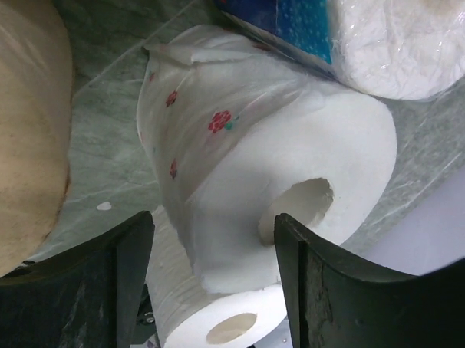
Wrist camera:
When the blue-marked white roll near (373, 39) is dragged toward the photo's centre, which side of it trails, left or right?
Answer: Right
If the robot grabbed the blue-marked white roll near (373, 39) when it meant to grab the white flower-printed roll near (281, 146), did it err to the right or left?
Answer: Right
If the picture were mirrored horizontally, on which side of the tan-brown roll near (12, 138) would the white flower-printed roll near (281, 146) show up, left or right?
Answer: Left
